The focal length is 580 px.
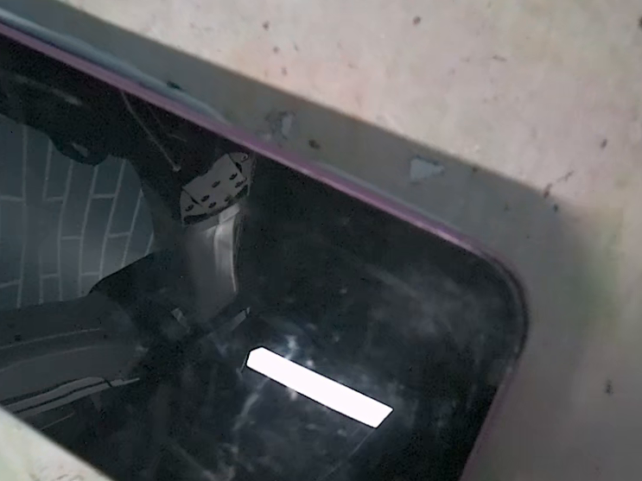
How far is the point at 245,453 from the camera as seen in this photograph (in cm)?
10.9

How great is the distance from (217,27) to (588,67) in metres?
0.074

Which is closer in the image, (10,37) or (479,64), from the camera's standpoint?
(479,64)

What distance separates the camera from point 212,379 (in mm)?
114

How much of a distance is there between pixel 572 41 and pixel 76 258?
10.5 centimetres

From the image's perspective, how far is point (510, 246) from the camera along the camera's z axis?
10.7cm

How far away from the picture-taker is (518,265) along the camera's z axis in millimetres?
107

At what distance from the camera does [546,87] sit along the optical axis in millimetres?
106

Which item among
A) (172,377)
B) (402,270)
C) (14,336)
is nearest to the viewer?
(402,270)

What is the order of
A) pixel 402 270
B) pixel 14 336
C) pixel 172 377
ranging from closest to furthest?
pixel 402 270
pixel 172 377
pixel 14 336

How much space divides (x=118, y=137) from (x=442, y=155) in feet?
0.208

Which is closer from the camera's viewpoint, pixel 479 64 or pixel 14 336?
pixel 479 64

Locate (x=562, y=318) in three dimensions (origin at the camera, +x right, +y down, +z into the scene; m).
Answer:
(0.045, 0.014, 0.103)

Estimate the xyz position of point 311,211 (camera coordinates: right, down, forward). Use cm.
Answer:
(-0.1, -0.4, 10.5)

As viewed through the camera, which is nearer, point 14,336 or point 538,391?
point 538,391

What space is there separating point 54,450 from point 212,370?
5.8cm

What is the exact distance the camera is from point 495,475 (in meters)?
0.107

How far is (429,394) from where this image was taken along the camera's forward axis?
3.71 inches

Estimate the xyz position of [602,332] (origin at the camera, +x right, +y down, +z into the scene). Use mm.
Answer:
(52, 16, 101)

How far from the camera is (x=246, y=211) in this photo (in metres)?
0.111

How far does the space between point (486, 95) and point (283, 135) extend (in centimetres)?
4.1

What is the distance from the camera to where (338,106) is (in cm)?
12.1

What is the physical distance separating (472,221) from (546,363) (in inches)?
1.14
